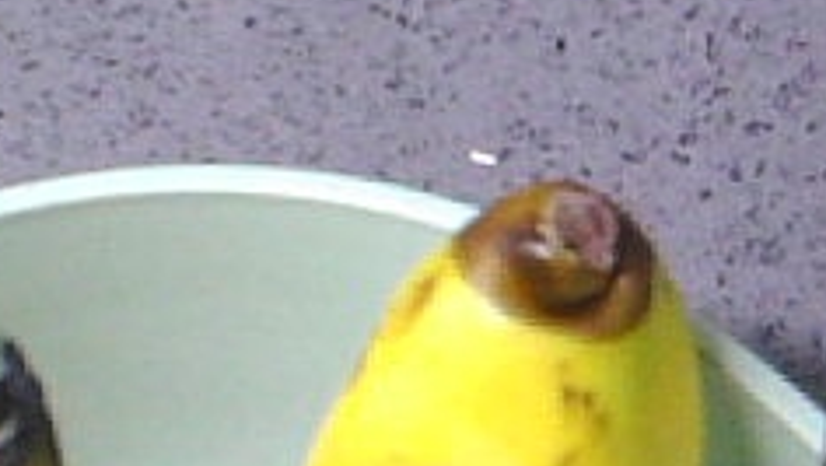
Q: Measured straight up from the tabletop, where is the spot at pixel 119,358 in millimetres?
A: 68 millimeters
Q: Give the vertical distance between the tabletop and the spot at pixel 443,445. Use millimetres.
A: 107 millimeters
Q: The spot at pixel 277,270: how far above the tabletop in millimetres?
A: 84 millimeters
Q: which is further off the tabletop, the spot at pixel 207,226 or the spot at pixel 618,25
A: the spot at pixel 207,226
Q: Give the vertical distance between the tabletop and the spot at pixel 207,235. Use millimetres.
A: 88 millimeters
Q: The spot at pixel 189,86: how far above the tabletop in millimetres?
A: 0 millimeters
